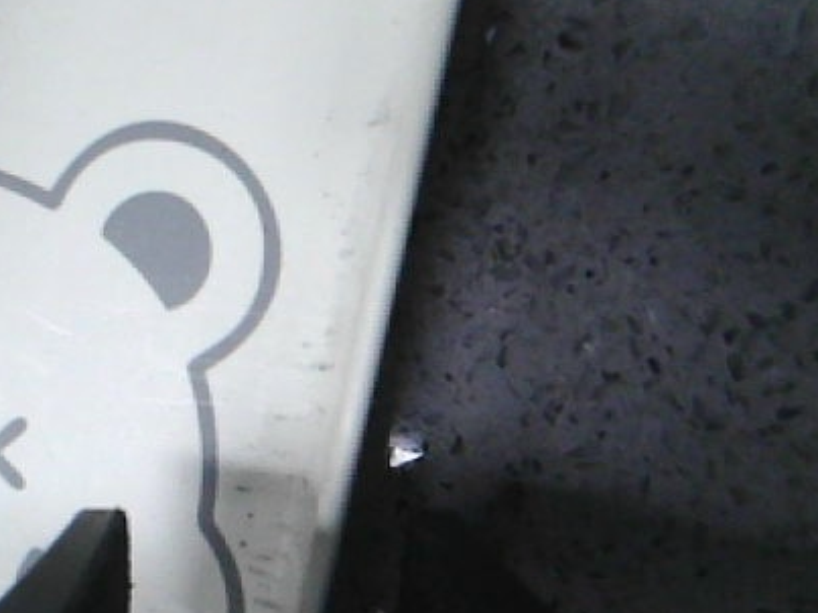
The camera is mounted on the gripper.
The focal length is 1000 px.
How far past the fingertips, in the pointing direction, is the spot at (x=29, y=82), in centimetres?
5.0
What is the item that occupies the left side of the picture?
A white object with a gray cartoon drawing
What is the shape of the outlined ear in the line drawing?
The outlined ear is rounded.
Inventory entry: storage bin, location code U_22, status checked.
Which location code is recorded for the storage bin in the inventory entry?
The recorded location code is U_22.
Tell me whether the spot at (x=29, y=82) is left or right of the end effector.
left
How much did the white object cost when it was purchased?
The price of the white object cannot be determined from the photo.
